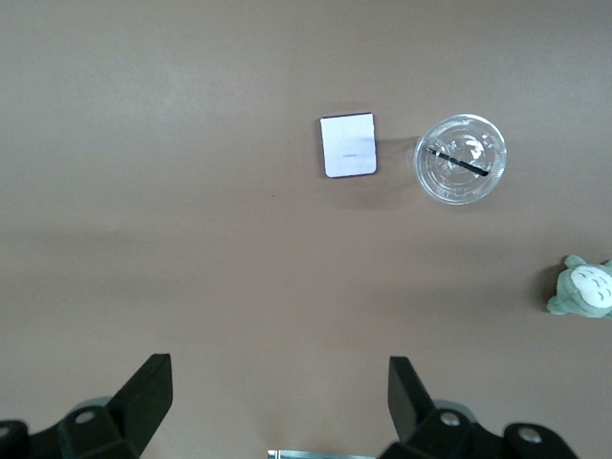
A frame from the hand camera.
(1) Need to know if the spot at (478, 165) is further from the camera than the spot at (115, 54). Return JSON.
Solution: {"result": false}
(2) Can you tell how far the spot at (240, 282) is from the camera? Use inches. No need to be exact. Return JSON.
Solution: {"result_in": 24}
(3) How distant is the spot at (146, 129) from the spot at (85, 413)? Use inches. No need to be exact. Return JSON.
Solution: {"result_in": 21}
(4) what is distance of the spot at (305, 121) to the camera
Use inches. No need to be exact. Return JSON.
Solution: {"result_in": 21}
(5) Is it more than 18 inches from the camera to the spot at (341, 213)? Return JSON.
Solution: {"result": true}
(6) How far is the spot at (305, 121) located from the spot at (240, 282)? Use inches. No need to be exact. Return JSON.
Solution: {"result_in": 11}
